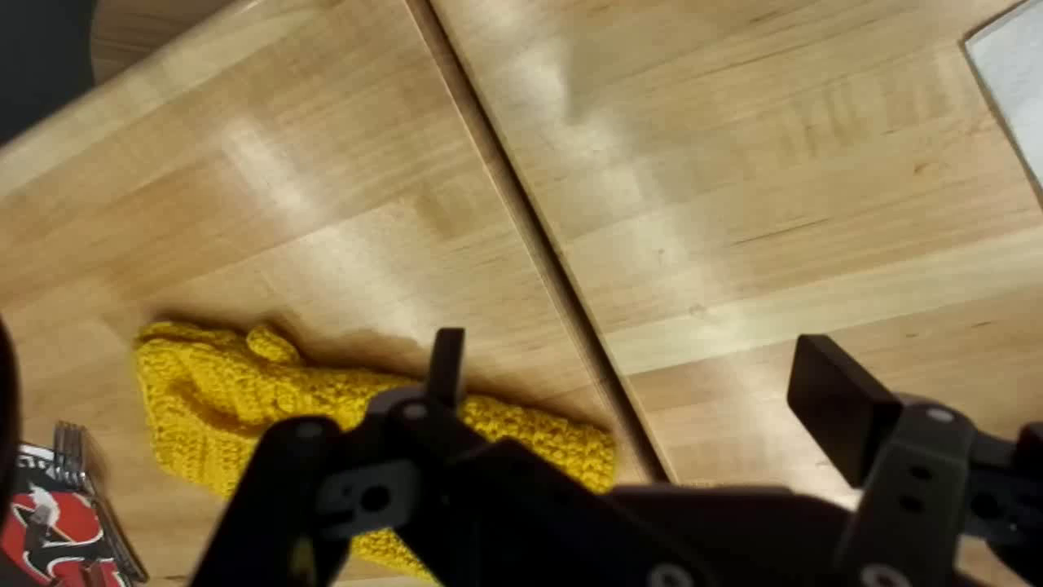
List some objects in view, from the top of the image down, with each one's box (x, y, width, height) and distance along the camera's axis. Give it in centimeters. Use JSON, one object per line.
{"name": "yellow knitted cloth", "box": [136, 322, 478, 254], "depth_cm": 34.4}
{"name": "metal fork", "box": [54, 421, 94, 162], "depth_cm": 43.9}

